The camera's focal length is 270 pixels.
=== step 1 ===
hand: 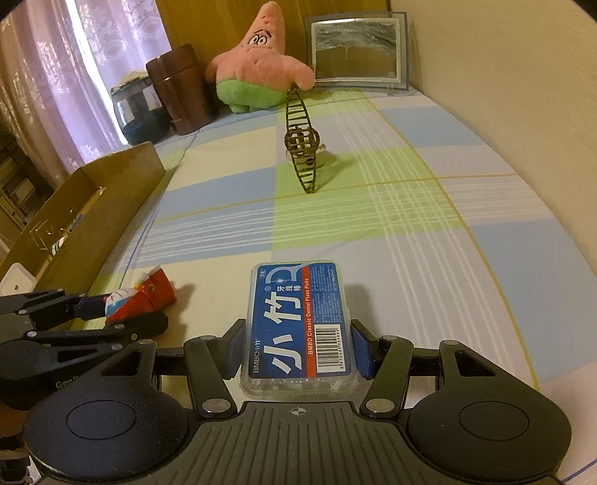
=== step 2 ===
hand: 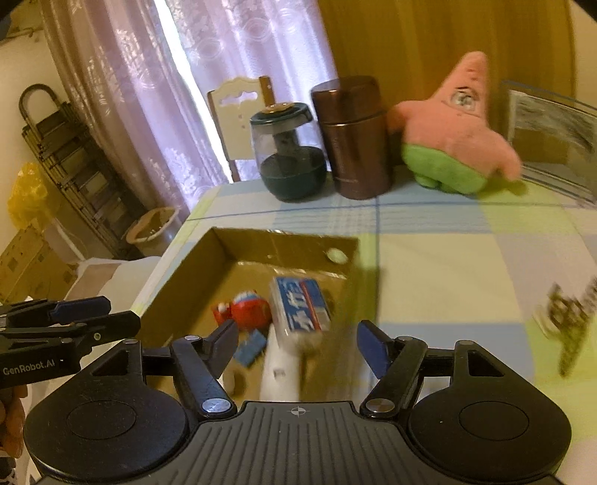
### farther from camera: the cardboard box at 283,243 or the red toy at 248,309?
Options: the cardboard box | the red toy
the cardboard box

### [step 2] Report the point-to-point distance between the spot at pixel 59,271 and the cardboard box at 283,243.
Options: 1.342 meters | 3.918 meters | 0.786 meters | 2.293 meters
1.342 meters

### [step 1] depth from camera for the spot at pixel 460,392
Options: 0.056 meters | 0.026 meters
0.056 meters

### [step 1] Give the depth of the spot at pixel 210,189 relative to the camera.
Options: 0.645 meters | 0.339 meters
0.339 meters

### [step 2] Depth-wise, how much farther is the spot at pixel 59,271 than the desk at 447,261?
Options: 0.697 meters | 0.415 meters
0.697 meters

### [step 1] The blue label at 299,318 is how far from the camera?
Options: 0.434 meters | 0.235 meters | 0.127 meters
0.127 meters

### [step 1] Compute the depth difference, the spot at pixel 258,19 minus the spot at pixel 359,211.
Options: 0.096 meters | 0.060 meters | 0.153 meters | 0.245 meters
0.153 meters

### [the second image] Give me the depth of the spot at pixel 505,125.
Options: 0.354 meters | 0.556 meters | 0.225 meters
0.354 meters

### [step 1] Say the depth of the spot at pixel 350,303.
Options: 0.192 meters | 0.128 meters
0.192 meters

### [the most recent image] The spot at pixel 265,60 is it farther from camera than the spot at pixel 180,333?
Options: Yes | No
Yes

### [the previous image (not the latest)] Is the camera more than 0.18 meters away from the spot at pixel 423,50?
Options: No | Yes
Yes

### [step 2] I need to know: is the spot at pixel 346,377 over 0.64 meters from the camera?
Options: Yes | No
No

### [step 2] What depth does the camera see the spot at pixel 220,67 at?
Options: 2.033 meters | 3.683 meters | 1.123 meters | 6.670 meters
1.123 meters

